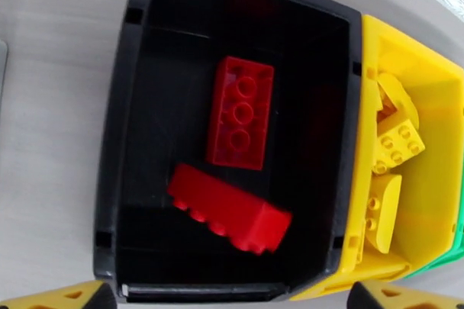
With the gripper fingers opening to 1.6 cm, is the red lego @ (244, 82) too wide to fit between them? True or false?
True

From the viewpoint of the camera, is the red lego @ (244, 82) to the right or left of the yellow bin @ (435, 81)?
Left

